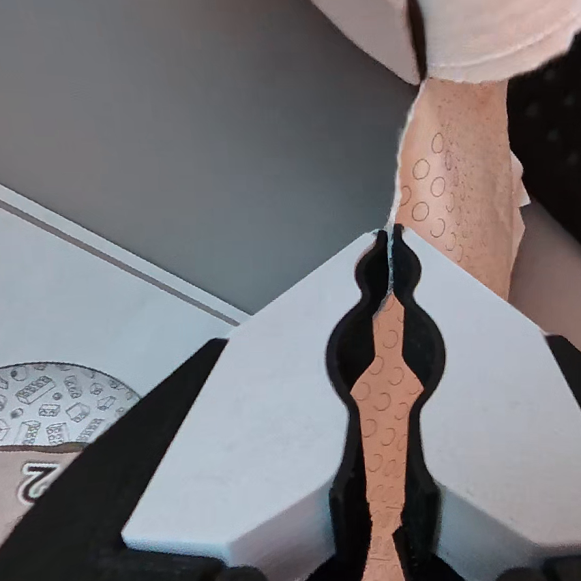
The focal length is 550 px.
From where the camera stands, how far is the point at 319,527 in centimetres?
7.1

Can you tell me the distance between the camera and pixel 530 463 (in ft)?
0.225

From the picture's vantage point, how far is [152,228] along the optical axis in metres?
0.220

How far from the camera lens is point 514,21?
110mm

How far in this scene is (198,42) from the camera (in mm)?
219

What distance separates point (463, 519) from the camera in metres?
0.065

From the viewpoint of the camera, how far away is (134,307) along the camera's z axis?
0.221 meters

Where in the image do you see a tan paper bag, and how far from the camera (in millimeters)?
[449,189], 157 millimeters
